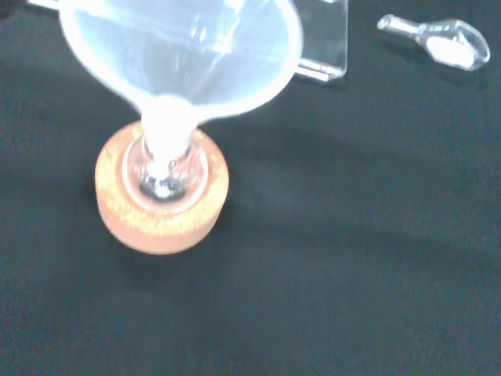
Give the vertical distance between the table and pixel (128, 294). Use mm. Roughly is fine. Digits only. 0
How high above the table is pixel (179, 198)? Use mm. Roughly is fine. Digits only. 31
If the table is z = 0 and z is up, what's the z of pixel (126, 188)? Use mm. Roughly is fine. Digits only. 30
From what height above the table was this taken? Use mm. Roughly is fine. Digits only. 287
